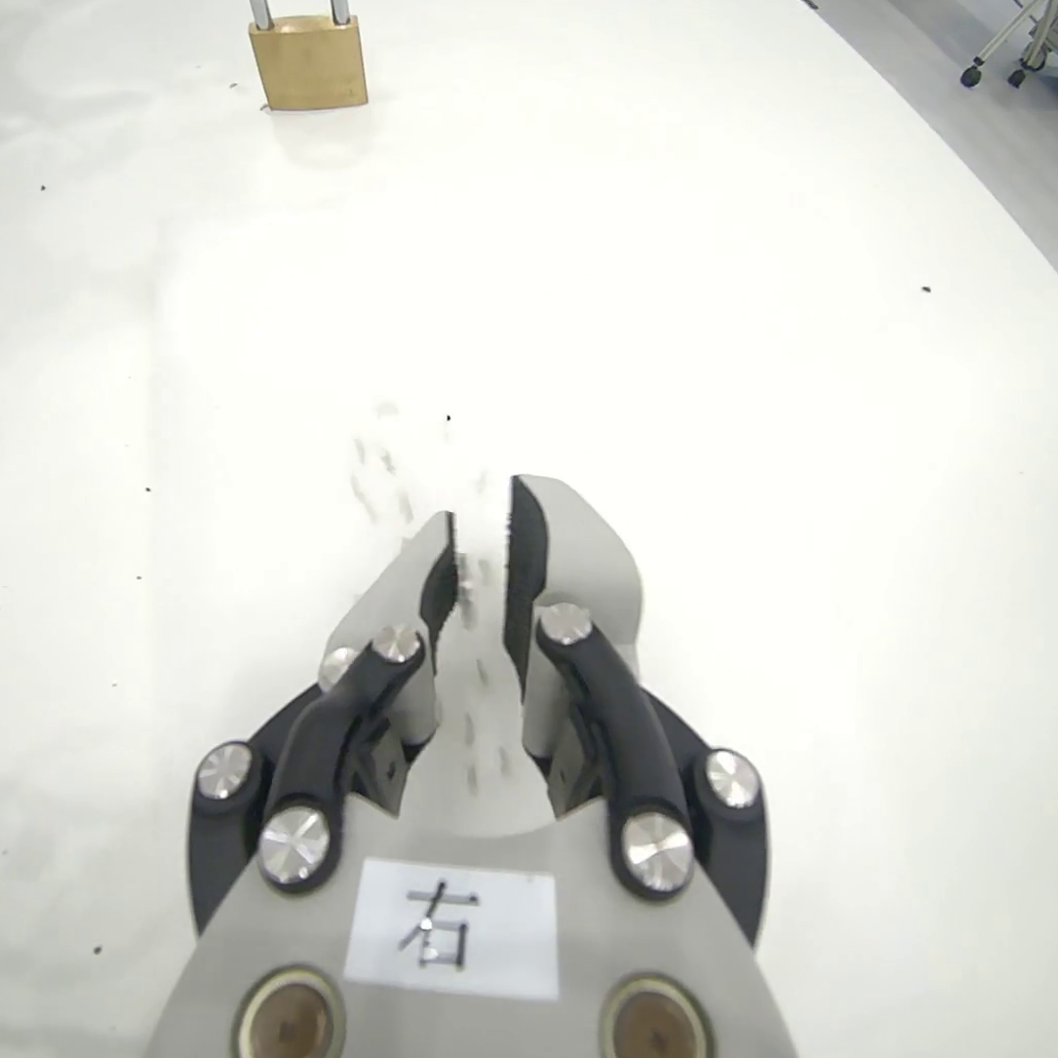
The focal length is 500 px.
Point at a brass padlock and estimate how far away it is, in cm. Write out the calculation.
Location: (307, 64)
Edge pixels: (253, 54), (362, 49)
Apparent span = √((362 - 253)² + (54 - 49)²) = 109 px
True span ≈ 4.6 cm
Distance = focal length × true span / apparent span = 500 × 4.6 / 109 = 21.1 cm
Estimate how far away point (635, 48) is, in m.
0.246
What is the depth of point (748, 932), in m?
0.054
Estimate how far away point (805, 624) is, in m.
0.149
